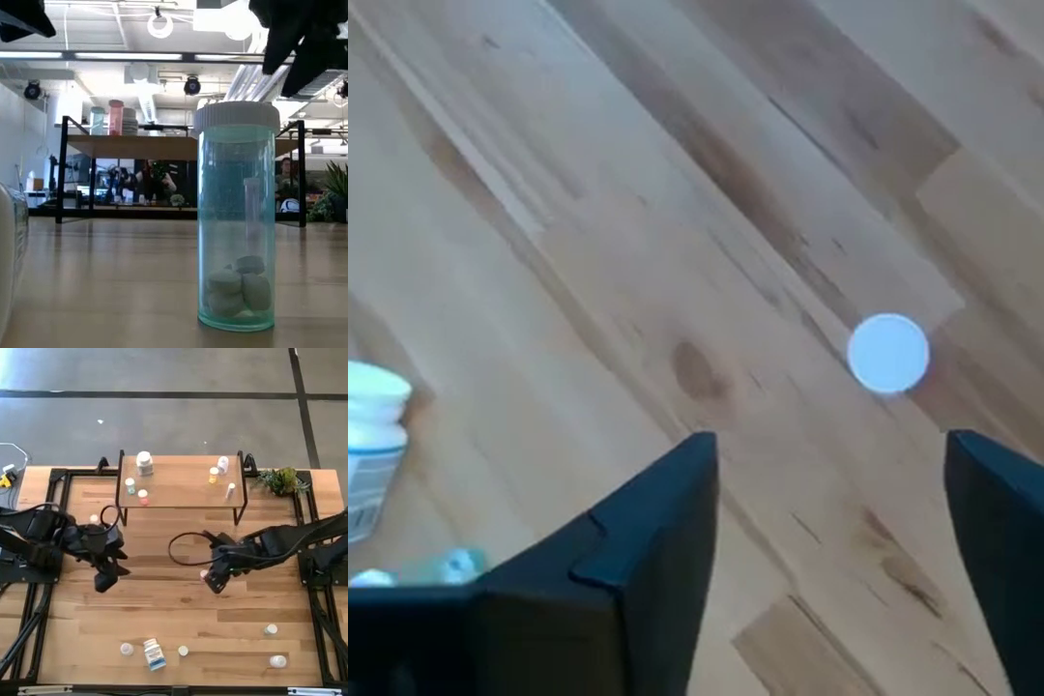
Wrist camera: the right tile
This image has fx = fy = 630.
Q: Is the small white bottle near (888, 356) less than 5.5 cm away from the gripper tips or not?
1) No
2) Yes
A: 1
